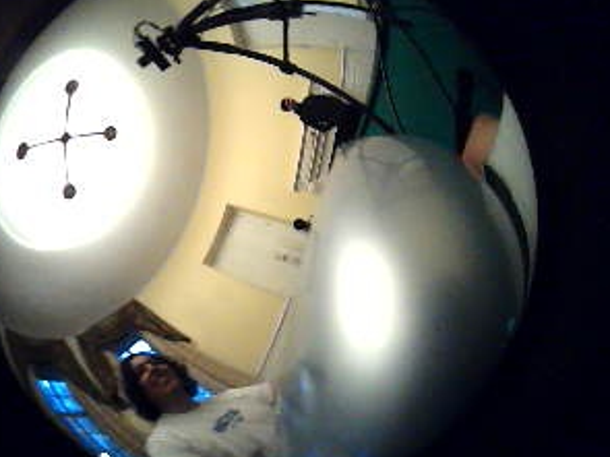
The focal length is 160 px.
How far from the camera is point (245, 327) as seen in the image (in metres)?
2.28

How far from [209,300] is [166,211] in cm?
213.6

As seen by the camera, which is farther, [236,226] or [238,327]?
[236,226]

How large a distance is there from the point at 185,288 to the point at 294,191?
2988 millimetres

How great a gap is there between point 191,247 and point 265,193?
2135 mm

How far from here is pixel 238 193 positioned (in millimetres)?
3420

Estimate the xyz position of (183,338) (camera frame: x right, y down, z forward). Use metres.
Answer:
(-1.796, 1.832, 1.736)

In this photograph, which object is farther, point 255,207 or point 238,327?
point 255,207

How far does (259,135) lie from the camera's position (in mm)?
2897

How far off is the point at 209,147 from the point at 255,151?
3.917 ft

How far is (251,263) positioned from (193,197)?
219.2cm

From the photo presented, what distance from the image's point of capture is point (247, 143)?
2.97 meters

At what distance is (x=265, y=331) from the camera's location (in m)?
2.32

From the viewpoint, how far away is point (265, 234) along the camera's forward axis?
345.9 centimetres

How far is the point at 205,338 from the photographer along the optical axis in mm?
1957

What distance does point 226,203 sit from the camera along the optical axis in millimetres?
3473

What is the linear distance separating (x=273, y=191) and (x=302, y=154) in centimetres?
100.8

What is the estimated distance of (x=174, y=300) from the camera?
218.0cm

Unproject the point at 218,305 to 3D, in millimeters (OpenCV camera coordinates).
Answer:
(-1472, 1416, 2414)

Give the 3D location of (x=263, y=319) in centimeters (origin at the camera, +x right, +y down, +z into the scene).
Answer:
(-62.7, 157.0, 245.5)
